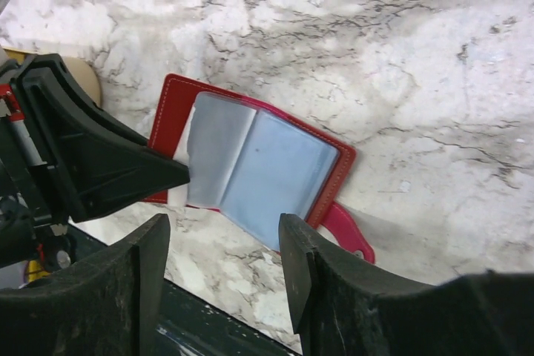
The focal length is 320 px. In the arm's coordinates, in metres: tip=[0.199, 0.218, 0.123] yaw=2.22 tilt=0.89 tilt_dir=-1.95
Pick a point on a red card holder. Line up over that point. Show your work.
Red card holder: pixel (328, 214)
Going straight down, the gripper lands at: (302, 188)
Offset right in the image ≈ 0.016 m
Offset up in the image ≈ -0.020 m
Image right, in the arm's axes = (cos(yaw), sin(yaw)) = (cos(2.22), sin(2.22)) = (-0.605, 0.797)
Image up, in the arm's axes = (-sin(yaw), cos(yaw)) = (-0.797, -0.605)
Move = offset right · image right + offset up · image up = 0.016 · (-0.605, 0.797) + (-0.020) · (-0.797, -0.605) = (0.006, 0.025) m
Target = tip + move = (0.199, 0.218) + (0.006, 0.025) = (0.205, 0.243) m
Length of the move = √(0.006² + 0.025²) = 0.026 m
Lined up already (within 0.02 m)? 0.026 ≥ 0.02, so no
